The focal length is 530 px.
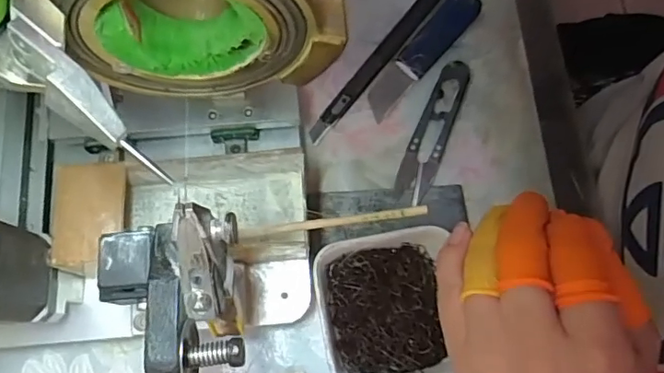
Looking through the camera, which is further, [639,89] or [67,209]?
[639,89]

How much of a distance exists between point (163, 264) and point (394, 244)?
15.1cm

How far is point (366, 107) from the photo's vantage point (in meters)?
0.342

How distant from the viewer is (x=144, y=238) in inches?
7.64

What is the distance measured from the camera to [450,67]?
34.2cm

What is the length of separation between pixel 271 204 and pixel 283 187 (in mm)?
12

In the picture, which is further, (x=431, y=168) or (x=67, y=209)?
(x=431, y=168)

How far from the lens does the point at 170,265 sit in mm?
185

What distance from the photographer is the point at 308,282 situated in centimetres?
29.2

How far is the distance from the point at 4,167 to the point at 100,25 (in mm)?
170

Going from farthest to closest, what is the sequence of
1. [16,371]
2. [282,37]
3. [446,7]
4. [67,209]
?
[446,7] > [16,371] > [67,209] > [282,37]

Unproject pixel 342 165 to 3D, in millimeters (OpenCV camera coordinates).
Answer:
(6, -13, 334)

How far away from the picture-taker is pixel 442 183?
33.3 cm

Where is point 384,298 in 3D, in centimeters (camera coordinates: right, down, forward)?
(2.9, 6.1, 28.9)

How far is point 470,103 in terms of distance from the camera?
0.345 m

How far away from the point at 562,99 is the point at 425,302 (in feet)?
0.544

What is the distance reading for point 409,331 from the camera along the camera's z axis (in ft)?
0.926

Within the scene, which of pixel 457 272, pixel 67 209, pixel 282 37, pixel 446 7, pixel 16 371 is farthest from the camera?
pixel 446 7

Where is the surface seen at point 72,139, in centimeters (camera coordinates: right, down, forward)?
(-14.5, -2.6, 29.5)

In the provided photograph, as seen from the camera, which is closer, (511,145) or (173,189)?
(173,189)

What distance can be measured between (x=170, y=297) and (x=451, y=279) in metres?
0.113

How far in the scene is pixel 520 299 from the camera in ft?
0.627

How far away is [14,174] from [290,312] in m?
0.181
